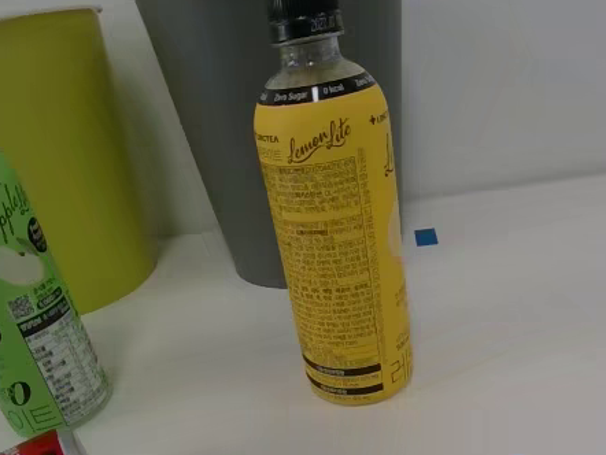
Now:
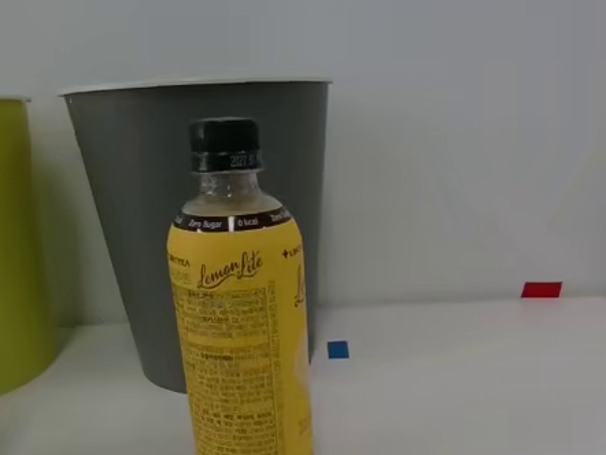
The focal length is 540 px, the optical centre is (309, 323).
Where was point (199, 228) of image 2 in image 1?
[284, 101]
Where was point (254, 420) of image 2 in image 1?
[351, 292]
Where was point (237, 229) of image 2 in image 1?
[323, 98]
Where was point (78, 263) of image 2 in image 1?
[165, 175]
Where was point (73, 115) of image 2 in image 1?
[145, 15]
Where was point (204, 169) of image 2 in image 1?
[284, 38]
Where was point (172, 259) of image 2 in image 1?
[260, 139]
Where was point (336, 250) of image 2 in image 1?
[418, 135]
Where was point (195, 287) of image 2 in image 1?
[285, 163]
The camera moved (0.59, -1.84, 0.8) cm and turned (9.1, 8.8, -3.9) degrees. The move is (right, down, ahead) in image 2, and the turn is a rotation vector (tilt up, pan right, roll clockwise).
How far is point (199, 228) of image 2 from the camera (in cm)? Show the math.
In image 1: (284, 101)
Lens distortion: small
Corrected for the turn = (284, 101) rotated by (-9.1, -8.8, 3.9) degrees = (215, 189)
Disparity in y = 189 - 228 = -39 px
Pixels from centre = 189 - 323 = -134 px
Depth = (focal length × move down - pixels from centre × move ahead) / disparity = (540 × (-1.84) - (-134) × 0.8) / (-39) = (-993.6 - (-107.2)) / (-39) = -886.4 / (-39) = 22.7 cm
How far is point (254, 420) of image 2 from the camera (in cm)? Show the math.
In image 1: (351, 292)
Lens distortion: small
Corrected for the turn = (351, 292) rotated by (-9.1, -8.8, 3.9) degrees = (267, 378)
Disparity in y = 378 - 420 = -42 px
Pixels from centre = 378 - 323 = 55 px
Depth = (focal length × move down - pixels from centre × move ahead) / disparity = (540 × (-1.84) - 55 × 0.8) / (-42) = (-993.6 - 44) / (-42) = -1037.6 / (-42) = 24.7 cm
